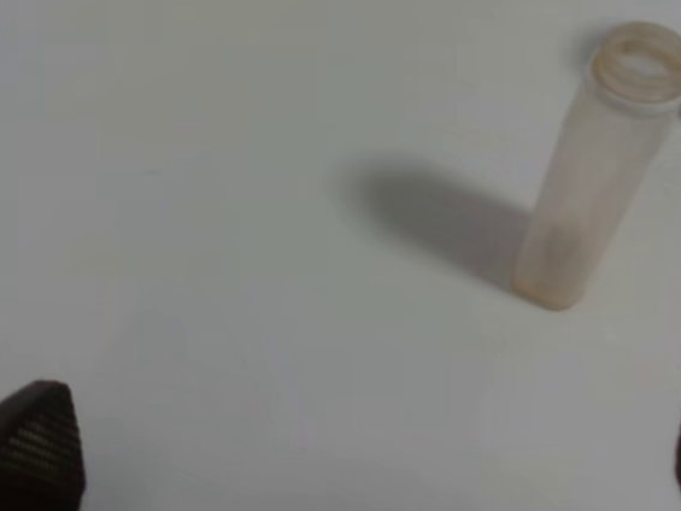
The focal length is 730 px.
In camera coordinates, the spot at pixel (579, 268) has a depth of 14 inches.
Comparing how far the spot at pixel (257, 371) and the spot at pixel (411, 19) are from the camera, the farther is the spot at pixel (411, 19).
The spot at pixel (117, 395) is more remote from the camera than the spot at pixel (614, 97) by 3 inches.
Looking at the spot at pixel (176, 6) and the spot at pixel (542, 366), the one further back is the spot at pixel (176, 6).
